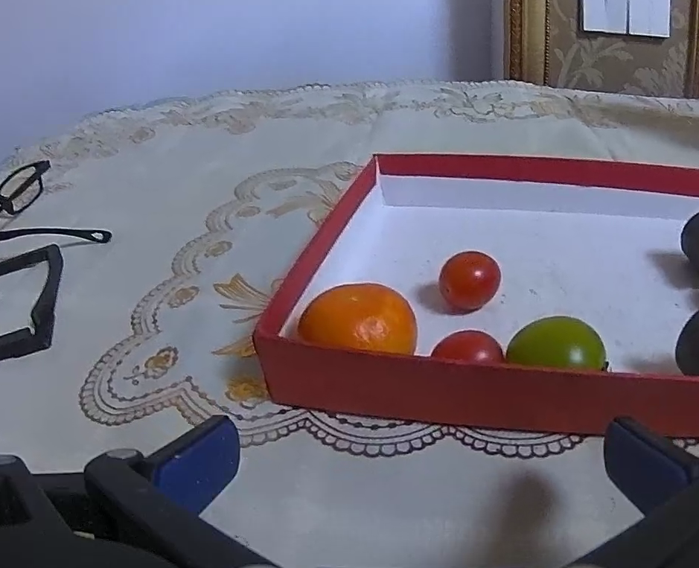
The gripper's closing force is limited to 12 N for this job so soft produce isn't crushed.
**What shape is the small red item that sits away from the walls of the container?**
Round, like a ball

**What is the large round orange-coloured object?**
It looks like an orange citrus fruit, such as a mandarin.

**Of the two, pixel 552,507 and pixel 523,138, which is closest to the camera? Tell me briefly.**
Pixel 552,507, by the look of it.

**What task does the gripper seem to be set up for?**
It seems to be getting ready to pick up or sort the small fruits and vegetables.

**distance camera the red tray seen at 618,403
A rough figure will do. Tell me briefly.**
Maybe 0.16 meters.

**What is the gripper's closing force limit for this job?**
12 N

